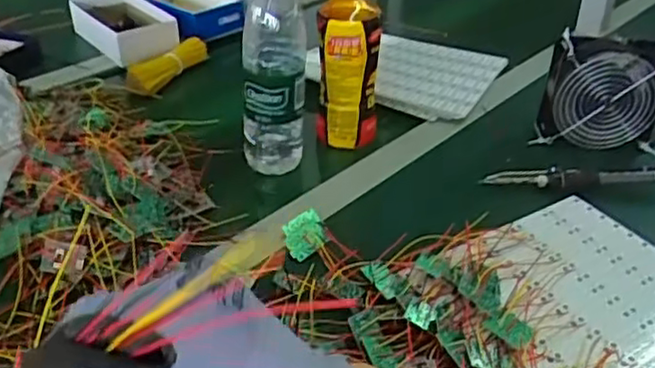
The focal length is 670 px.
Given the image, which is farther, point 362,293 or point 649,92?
point 649,92

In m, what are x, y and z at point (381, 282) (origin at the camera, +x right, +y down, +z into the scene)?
(0.045, 0.082, 0.567)

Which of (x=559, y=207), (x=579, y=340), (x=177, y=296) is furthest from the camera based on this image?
(x=559, y=207)

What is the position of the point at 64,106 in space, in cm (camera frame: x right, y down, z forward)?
(-31.3, -9.2, 80.1)

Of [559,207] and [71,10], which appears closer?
[559,207]

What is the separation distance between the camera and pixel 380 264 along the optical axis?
1.906ft

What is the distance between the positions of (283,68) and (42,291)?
1.009 feet

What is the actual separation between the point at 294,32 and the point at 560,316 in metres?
0.369

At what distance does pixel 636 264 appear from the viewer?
618 millimetres

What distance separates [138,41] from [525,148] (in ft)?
1.836

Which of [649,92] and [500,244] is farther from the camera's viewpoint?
[649,92]

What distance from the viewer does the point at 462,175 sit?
2.376 ft

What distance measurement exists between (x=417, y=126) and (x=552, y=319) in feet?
1.072

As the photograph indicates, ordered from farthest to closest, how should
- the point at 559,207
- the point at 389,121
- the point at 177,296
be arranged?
the point at 389,121 > the point at 559,207 > the point at 177,296

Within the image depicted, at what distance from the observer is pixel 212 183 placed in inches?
27.53

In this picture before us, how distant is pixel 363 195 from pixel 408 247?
0.372ft

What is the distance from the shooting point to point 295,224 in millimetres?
615

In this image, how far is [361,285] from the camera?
562 millimetres

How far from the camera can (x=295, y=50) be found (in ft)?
2.274

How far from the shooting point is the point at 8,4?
1.248m

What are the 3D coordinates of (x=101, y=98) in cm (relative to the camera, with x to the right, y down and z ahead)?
(-28.0, -10.6, 83.2)

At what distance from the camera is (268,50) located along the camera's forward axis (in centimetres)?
66.7
